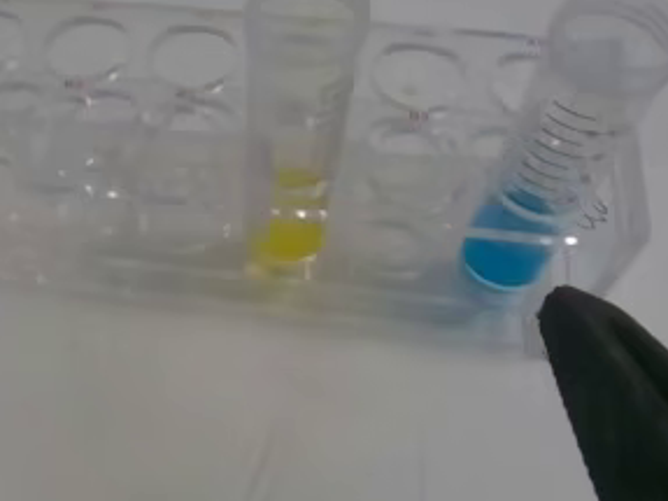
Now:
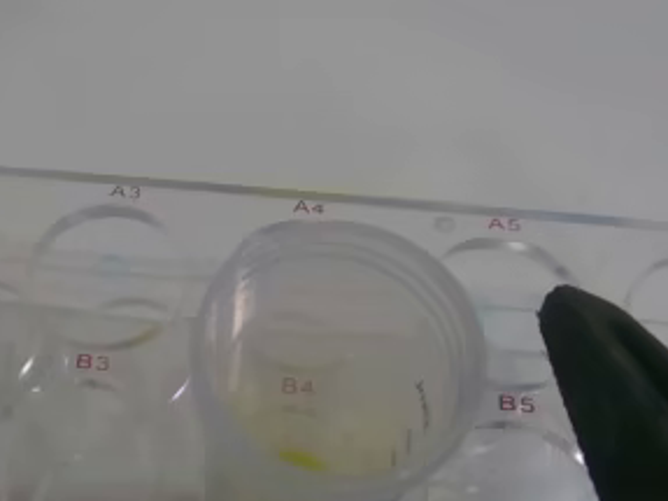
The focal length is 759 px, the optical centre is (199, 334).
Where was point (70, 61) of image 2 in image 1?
out of view
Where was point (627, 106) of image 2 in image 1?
[540, 22]
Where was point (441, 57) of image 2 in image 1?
out of view
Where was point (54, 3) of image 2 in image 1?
out of view
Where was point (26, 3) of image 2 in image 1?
out of view
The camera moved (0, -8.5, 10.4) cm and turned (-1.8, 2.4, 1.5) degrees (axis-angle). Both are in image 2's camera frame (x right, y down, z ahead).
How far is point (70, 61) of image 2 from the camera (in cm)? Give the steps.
Same point in image 1: out of view, so can't triangulate
Depth ≈ 25.8 cm
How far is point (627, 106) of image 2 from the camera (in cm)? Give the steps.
Same point in image 1: (540, 22)
Lens distortion: small
Without the rotation = (540, 22) rotated by (1.8, -2.4, -1.5) degrees = (498, -9)
Parallax in x = 498 - 627 = -129 px
Pixels from centre = 498 - 199 = 299 px
Depth = (focal length · move right - pixels from centre · move ahead) / parallax = (759 · 0 - 299 · 10.4) / (-129) = (0 - 3109.6) / (-129) = -3109.6 / (-129) = 24.1 cm
